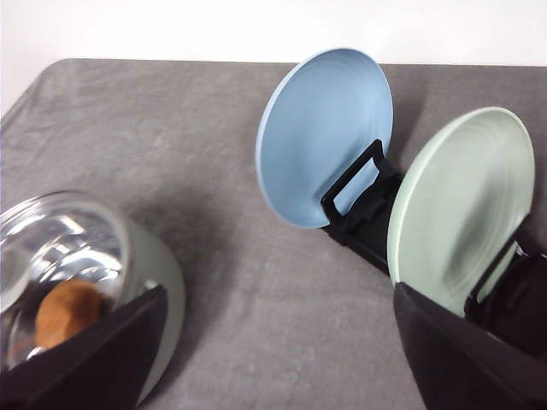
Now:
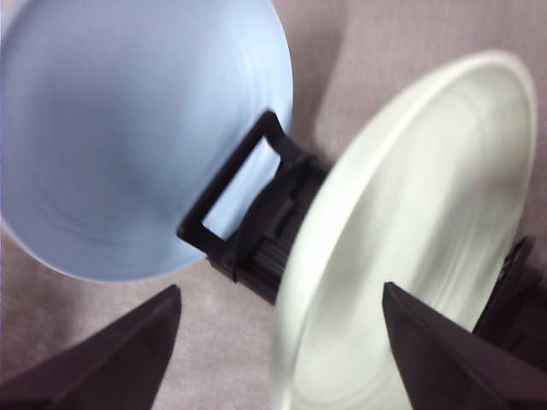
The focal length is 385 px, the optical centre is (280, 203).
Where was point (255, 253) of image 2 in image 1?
[358, 227]
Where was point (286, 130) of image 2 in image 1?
[385, 155]
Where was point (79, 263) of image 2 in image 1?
[273, 206]
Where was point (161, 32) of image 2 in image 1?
[330, 94]
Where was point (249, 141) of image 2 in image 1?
[365, 156]
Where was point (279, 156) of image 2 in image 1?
[378, 171]
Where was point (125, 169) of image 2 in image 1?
[298, 163]
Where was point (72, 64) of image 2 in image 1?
[292, 105]
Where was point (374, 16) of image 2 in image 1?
[445, 95]
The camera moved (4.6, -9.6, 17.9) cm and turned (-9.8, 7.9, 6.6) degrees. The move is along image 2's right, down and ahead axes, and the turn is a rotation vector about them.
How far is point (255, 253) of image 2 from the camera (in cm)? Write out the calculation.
Same point in image 1: (358, 227)
Lens distortion: small
With the camera's turn undone = (358, 227) rotated by (9.8, -7.9, -6.6) degrees = (303, 155)
Disparity in y = 155 - 253 = -98 px
Pixels from centre = 155 - 203 = -48 px
Depth = (focal length × move down - pixels from centre × move ahead) / disparity = (385 × (-9.6) - (-48) × 17.9) / (-98) = (-3696 - (-859.2)) / (-98) = -2836.8 / (-98) = 28.9 cm
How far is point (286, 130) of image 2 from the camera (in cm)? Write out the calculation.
Same point in image 1: (385, 155)
Lens distortion: small
With the camera's turn undone = (385, 155) rotated by (9.8, -7.9, -6.6) degrees = (323, 79)
Disparity in y = 79 - 130 = -51 px
Pixels from centre = 79 - 203 = -124 px
Depth = (focal length × move down - pixels from centre × move ahead) / disparity = (385 × (-9.6) - (-124) × 17.9) / (-51) = (-3696 - (-2219.6)) / (-51) = -1476.4 / (-51) = 28.9 cm
